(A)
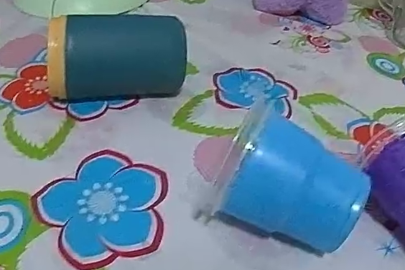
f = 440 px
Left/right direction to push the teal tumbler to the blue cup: right.
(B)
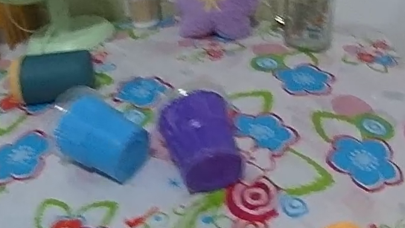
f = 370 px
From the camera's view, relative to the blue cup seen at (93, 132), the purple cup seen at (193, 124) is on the right.
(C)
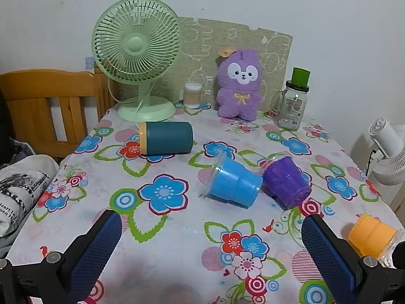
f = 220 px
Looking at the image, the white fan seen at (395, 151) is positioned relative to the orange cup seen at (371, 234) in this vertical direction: up.
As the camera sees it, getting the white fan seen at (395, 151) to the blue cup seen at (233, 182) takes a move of 710 mm left, 42 mm down and 316 mm back.
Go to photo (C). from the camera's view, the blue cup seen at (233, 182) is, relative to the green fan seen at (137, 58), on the right.
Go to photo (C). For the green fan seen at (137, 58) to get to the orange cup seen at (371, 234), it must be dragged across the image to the right.
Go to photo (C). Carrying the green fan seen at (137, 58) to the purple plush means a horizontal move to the right in the frame.
